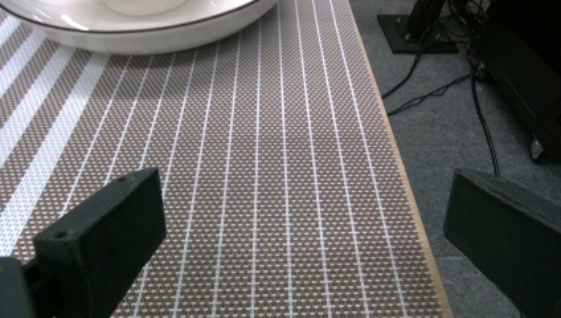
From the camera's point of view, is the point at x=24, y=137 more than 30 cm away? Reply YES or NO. NO
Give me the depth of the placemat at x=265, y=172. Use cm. 12.7 cm
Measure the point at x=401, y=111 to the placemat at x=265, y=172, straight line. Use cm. 106.0 cm
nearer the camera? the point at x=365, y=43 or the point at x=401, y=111 The point at x=401, y=111
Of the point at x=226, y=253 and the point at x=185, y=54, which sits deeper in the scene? The point at x=185, y=54
